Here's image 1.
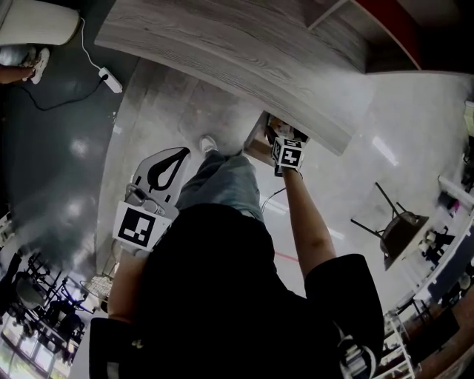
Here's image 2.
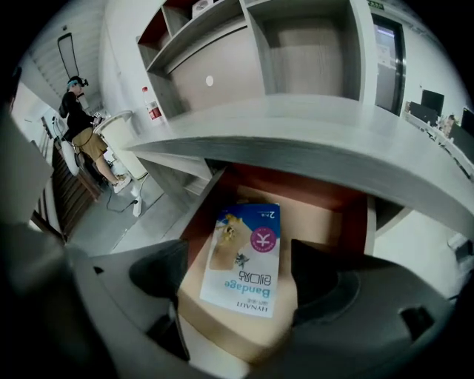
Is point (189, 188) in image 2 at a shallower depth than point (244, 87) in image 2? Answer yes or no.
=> No.
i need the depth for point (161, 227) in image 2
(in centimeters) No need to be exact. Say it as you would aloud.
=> Seventy-three centimetres.
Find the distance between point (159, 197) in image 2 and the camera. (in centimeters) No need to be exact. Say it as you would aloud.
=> Seventy-five centimetres.
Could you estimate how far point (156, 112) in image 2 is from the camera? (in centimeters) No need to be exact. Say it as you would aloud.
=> Forty-six centimetres.
